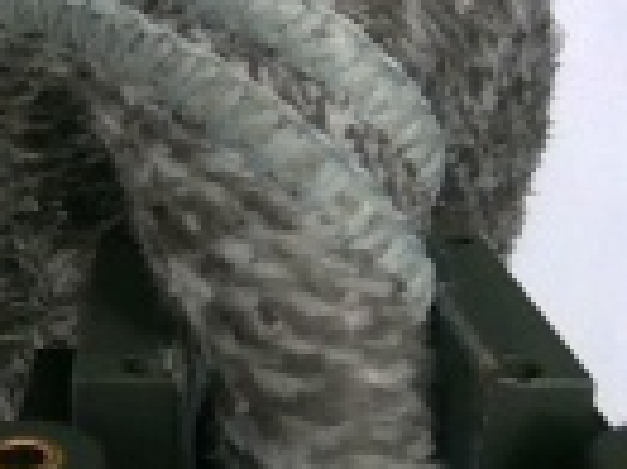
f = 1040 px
### Which of pixel (x=380, y=131) and pixel (x=31, y=294) is at the front, depth-wise?
Options: pixel (x=380, y=131) | pixel (x=31, y=294)
pixel (x=380, y=131)

### So how far away from us is the grey fuzzy sock at pixel (x=184, y=102) in this picture?
Options: 79 mm | 47 mm
79 mm

### How far away from the viewer does pixel (x=270, y=251) sit?
Options: 80 mm | 167 mm | 731 mm | 349 mm
80 mm

### what depth is pixel (x=208, y=260) at
Options: 80 mm | 113 mm | 160 mm
80 mm

